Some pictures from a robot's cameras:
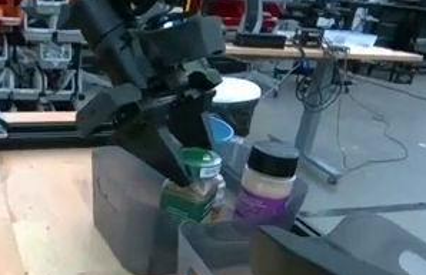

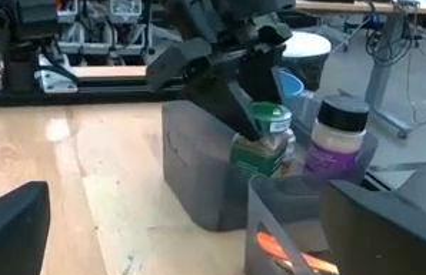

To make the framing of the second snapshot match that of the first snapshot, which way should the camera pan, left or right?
right
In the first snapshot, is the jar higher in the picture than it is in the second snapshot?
no
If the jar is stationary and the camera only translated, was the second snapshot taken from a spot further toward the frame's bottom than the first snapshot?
yes
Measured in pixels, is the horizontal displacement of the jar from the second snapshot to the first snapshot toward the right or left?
left
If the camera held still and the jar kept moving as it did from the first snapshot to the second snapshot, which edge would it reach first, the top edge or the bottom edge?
the top edge
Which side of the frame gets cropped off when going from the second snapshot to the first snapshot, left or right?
left
